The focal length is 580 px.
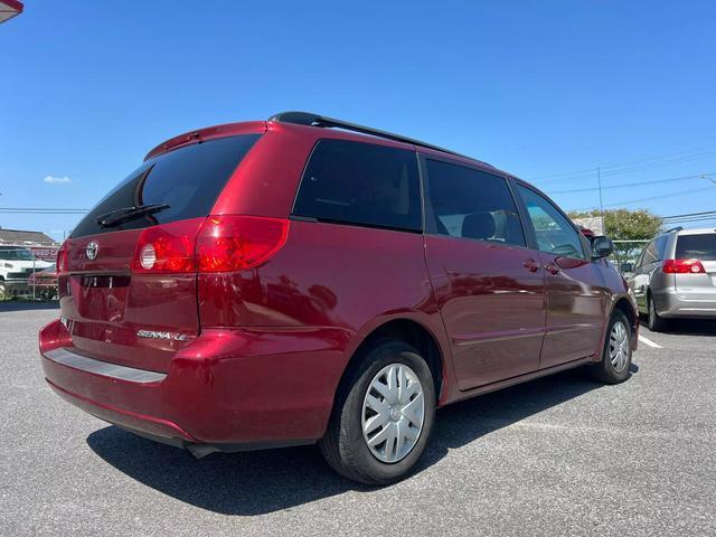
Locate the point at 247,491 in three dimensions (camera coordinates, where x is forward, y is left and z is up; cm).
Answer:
(293, 55, -112)

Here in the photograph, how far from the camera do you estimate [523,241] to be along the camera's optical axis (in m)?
4.24

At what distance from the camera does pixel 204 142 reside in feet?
10.1

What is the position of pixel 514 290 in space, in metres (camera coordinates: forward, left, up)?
(3.89, -1.04, -0.15)

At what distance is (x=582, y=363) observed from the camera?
492cm

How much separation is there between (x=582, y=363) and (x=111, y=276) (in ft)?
12.5

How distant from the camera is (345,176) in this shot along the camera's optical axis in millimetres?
2984

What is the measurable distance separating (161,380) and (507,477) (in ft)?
6.12

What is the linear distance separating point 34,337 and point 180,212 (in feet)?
24.0

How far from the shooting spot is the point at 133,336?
266cm

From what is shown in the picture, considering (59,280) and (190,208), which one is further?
(59,280)

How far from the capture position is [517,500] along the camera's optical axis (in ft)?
9.20

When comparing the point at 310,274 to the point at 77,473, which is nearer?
the point at 310,274

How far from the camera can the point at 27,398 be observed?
189 inches

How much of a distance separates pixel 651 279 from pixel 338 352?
26.8 feet

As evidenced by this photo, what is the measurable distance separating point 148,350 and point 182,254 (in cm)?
48

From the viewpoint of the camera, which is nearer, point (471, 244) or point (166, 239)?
point (166, 239)

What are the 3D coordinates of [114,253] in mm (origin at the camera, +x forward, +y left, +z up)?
(2775, 1161, 72)

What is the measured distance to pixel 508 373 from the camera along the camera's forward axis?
388 centimetres

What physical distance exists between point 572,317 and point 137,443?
3.32 metres

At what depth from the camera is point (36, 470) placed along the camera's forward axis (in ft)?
10.5
